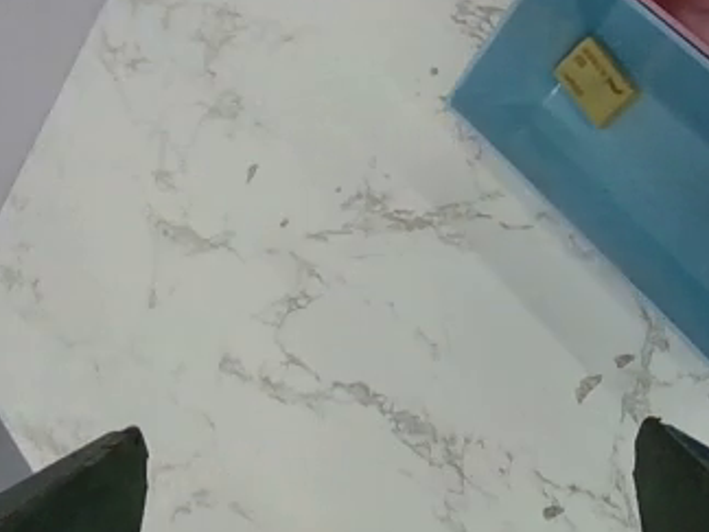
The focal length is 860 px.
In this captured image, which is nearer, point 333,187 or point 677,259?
point 677,259

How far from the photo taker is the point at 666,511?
12.7cm

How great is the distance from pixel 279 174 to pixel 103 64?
0.545ft

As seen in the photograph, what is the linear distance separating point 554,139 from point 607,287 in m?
0.071

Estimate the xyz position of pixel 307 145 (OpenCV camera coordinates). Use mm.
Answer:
(-25, -65, 476)

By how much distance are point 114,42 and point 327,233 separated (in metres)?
0.210

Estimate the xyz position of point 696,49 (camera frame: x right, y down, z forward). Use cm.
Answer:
(11.5, -7.2, 28.8)

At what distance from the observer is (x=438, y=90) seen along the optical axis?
1.409ft

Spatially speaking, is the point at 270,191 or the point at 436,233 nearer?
the point at 436,233

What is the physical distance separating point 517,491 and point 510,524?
0.017 meters

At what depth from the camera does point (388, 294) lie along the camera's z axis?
444 mm

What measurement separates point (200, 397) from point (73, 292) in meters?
0.134

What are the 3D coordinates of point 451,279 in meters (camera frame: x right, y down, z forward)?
(0.048, 0.007, 0.423)

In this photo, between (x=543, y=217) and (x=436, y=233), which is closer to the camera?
(x=543, y=217)

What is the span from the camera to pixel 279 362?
0.486 metres

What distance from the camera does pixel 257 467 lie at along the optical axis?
1.619ft

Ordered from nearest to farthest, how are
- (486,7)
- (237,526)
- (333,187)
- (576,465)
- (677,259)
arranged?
(677,259) → (576,465) → (486,7) → (333,187) → (237,526)

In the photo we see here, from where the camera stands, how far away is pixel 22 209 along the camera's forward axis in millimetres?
622

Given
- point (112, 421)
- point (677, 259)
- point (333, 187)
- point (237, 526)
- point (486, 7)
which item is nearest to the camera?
point (677, 259)

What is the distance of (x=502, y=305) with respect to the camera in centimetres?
40.6

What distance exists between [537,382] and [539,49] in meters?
0.148

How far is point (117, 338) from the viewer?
0.564m

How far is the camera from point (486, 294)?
41.1 centimetres
